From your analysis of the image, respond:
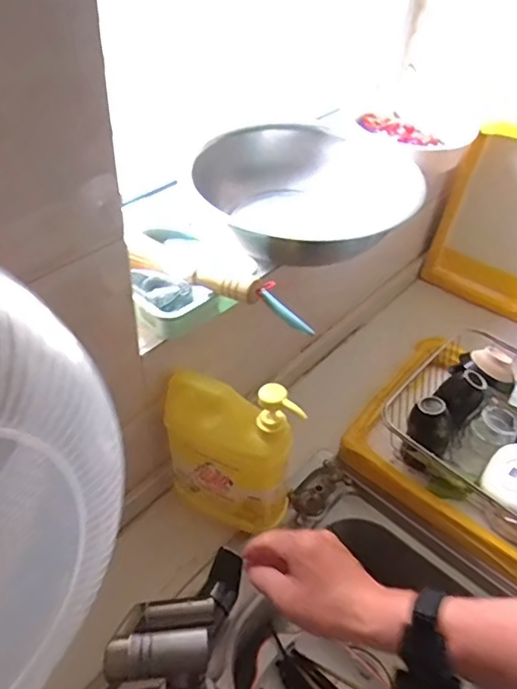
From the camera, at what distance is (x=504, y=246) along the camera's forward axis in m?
1.105

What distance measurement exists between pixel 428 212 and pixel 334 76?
0.384 meters

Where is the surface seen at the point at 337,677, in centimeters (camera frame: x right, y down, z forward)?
(10.7, 45.0, 73.7)

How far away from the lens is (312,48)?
1145 mm

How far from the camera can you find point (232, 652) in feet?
2.166

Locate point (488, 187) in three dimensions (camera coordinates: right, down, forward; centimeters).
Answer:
(42.8, -29.2, 101.5)

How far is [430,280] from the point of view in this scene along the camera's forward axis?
3.799 ft

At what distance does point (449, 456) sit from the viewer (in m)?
0.814

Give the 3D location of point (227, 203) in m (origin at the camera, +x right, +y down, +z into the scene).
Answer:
(-0.042, -0.191, 0.738)

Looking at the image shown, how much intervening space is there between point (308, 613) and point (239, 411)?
8.36 inches

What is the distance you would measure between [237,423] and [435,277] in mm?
723

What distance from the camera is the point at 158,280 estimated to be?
1.967 feet

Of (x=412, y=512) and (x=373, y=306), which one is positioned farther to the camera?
(x=373, y=306)

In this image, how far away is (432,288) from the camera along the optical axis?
1.125 metres

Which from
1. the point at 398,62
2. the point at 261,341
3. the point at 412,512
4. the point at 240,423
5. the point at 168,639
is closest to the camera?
the point at 168,639

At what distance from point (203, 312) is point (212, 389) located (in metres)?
0.086

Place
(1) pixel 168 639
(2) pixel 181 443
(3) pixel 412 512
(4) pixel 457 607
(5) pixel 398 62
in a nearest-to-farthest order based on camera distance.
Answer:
1. (1) pixel 168 639
2. (4) pixel 457 607
3. (2) pixel 181 443
4. (3) pixel 412 512
5. (5) pixel 398 62

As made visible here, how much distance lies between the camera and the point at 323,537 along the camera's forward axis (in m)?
0.517

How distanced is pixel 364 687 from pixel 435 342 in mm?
534

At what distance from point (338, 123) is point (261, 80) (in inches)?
14.93

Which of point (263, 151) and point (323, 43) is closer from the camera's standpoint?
point (263, 151)

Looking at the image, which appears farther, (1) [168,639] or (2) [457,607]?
(2) [457,607]

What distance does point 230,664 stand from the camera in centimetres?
64.5
